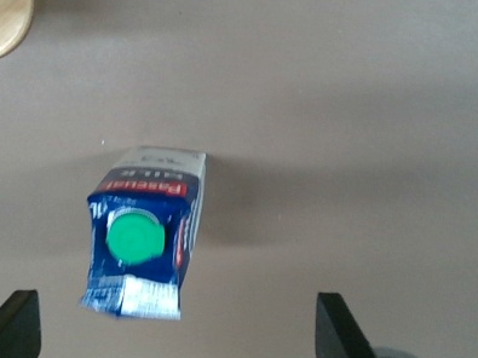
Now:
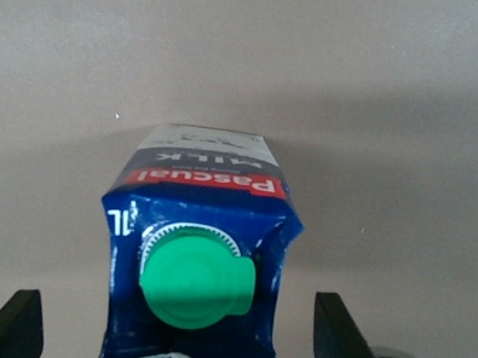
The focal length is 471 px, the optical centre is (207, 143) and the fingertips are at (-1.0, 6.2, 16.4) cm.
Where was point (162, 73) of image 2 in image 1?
[133, 111]
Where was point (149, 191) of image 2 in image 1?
[113, 194]
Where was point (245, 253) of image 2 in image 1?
[161, 225]
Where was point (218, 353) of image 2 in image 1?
[148, 274]
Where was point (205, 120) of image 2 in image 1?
[164, 143]
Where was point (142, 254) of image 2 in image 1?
[107, 228]
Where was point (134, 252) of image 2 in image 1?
[104, 227]
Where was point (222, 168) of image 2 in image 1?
[155, 179]
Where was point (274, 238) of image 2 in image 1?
[177, 217]
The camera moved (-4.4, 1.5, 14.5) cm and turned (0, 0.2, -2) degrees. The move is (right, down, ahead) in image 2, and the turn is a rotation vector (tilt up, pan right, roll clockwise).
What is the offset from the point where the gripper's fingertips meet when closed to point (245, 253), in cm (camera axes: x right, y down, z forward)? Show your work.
In image 1: (161, 225)
Lens distortion: small
Corrected for the turn = (161, 225) rotated by (0, -0.2, 2) degrees = (157, 223)
Shift in x = 157 - 245 = -88 px
Pixels from centre = 157 - 207 = -50 px
Depth = (focal length × move right - pixels from centre × move ahead) / shift = (471 × (-4.4) - (-50) × 14.5) / (-88) = (-2072.4 - (-725)) / (-88) = -1347.4 / (-88) = 15.3 cm
Right of the camera = (x - centre x) × depth / focal length = (245 - 207) × 15.3 / 471 = 1.2 cm
Down from the camera = (y - centre y) × depth / focal length = (253 - 143) × 15.3 / 471 = 3.6 cm
From the fingertips = (right, down, depth) - fingertips = (1.2, 3.6, 15.3) - (-1.0, 6.2, 16.4) = (2.2, -2.6, -1.1) cm
Would the fingertips close on that exact spot? no
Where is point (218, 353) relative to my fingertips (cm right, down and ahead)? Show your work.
In image 1: (148, 274)
Lens distortion: small
Corrected for the turn = (148, 274) rotated by (0, -0.2, 2) degrees = (142, 272)
Shift in y = 272 - 353 = -81 px
Pixels from centre = 272 - 143 = 129 px
Depth = (focal length × move down - pixels from centre × move ahead) / shift = (471 × 1.5 - 129 × 14.5) / (-81) = (706.5 - 1870.5) / (-81) = -1164 / (-81) = 14.4 cm
Right of the camera = (x - centre x) × depth / focal length = (218 - 207) × 14.4 / 471 = 0.3 cm
Down from the camera = (y - centre y) × depth / focal length = (353 - 143) × 14.4 / 471 = 6.4 cm
From the fingertips = (right, down, depth) - fingertips = (0.3, 6.4, 14.4) - (-1.0, 6.2, 16.4) = (1.3, 0.2, -2.0) cm
Would the fingertips close on that exact spot? yes
